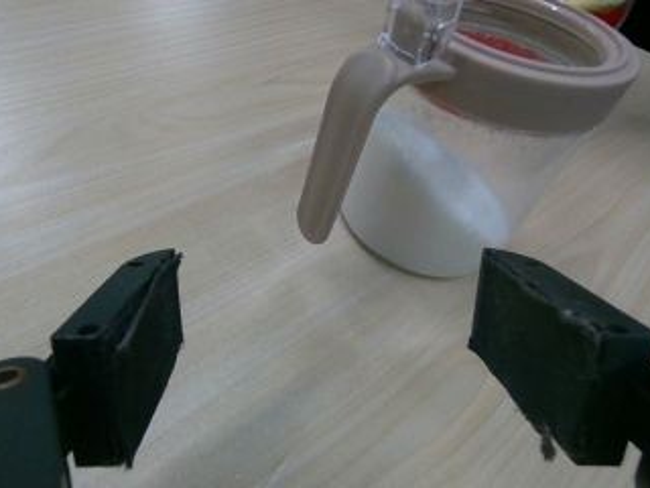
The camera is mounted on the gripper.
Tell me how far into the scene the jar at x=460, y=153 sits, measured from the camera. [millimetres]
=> 149mm or so.
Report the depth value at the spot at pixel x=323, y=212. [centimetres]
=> About 15.3cm from the camera.
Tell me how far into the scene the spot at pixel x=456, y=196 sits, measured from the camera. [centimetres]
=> 16.3cm or so.
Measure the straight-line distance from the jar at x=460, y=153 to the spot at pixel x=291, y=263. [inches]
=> I get 3.1in.
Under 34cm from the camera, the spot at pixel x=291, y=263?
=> Yes.
